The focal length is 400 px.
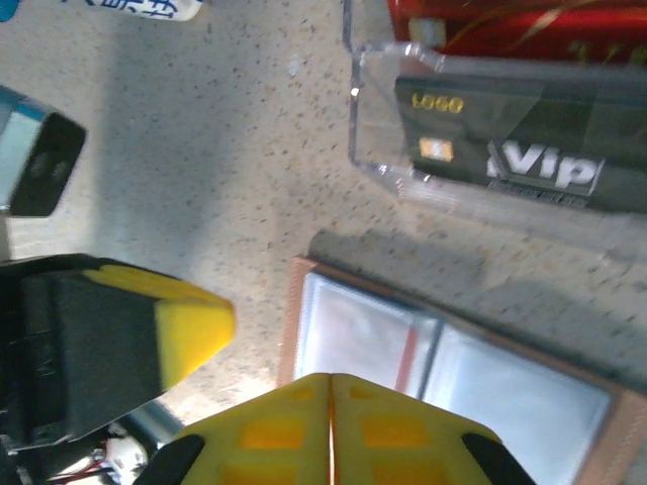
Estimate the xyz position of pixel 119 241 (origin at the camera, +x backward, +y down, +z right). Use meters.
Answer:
(-0.324, -0.004, -0.169)

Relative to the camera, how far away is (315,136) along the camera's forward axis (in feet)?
0.633

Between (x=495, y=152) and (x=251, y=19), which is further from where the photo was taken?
(x=251, y=19)

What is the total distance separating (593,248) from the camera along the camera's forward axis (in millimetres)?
137

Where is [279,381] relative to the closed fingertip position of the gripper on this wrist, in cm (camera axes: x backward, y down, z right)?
(-15.2, 4.9, -3.0)

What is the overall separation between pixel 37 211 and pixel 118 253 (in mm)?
175

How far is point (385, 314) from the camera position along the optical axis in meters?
0.180

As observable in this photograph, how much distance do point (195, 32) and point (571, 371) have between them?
24.9 cm

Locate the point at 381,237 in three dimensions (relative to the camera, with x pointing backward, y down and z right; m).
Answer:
(-0.184, -0.004, 0.026)

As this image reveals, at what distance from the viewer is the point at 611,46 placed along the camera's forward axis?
9.3cm

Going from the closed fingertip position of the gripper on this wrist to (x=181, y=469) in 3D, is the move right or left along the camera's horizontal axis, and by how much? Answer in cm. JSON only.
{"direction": "left", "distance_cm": 2.1}

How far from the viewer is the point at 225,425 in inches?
2.62

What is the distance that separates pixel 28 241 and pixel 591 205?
525 millimetres

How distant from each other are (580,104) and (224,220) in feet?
0.641

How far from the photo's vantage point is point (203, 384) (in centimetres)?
29.7

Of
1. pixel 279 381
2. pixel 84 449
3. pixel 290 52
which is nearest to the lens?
pixel 290 52

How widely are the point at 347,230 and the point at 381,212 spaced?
0.021 m

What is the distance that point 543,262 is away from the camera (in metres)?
0.147

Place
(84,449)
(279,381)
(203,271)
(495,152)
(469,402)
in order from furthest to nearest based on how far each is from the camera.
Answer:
(84,449), (203,271), (279,381), (469,402), (495,152)

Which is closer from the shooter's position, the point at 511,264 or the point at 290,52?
the point at 511,264

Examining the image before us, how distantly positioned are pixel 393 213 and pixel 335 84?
0.214ft

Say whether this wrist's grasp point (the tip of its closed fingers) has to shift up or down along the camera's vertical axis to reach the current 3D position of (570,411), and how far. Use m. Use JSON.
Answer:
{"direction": "down", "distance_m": 0.026}

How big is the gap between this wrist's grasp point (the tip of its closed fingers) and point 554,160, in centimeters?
8.8

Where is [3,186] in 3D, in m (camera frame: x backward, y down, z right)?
(-0.138, -0.021, -0.114)

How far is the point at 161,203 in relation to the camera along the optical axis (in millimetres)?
279

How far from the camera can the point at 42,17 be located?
1.042 feet

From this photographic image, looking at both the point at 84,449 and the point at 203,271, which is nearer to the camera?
the point at 203,271
